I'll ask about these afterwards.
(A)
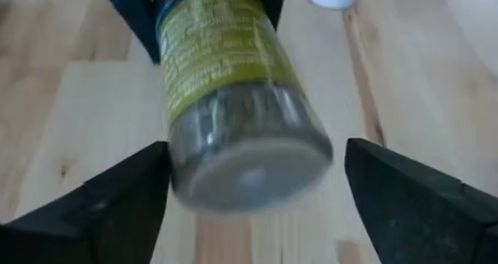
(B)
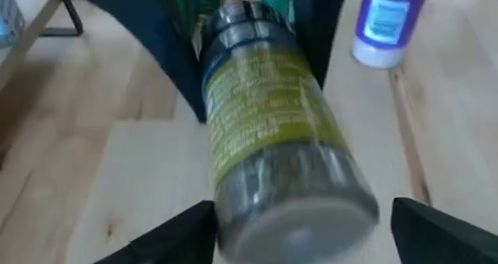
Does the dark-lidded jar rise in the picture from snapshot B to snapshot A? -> yes
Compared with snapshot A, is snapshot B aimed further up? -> yes
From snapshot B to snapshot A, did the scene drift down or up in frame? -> up
